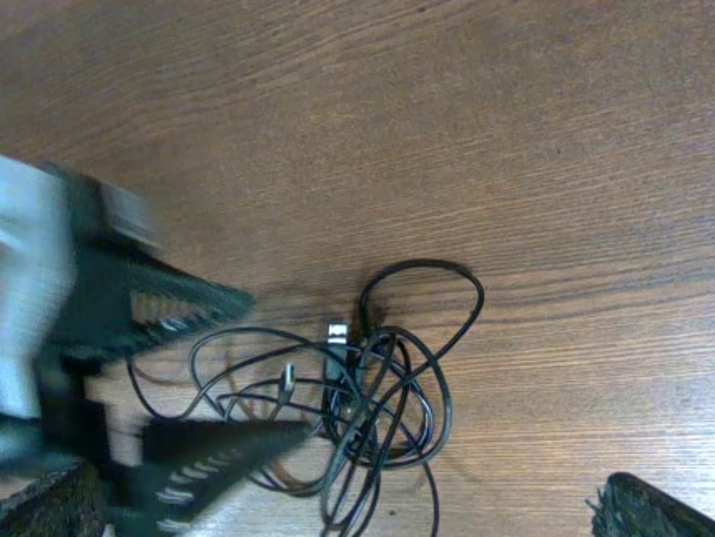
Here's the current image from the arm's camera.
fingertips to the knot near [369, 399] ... 26.2 centimetres
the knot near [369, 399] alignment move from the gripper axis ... right: 0.8 centimetres, down: 13.7 centimetres
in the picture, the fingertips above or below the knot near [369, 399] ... below
